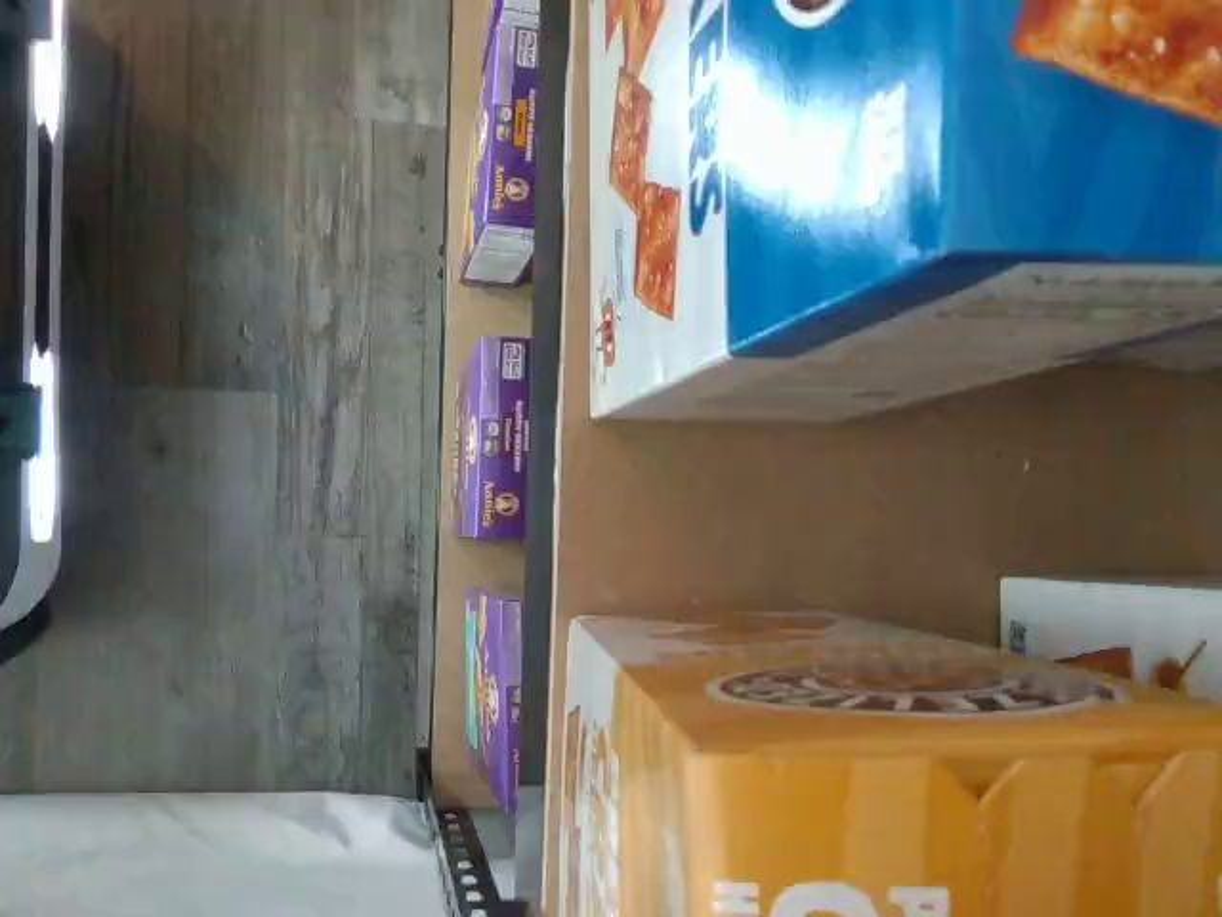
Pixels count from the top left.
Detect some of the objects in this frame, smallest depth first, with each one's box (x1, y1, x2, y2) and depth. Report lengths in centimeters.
blue cracker box: [588, 0, 1222, 420], 16.6 cm
white box: [1001, 577, 1222, 699], 27.8 cm
purple box: [453, 336, 531, 541], 77.1 cm
purple box: [468, 590, 521, 812], 78.1 cm
purple box: [460, 0, 538, 285], 78.5 cm

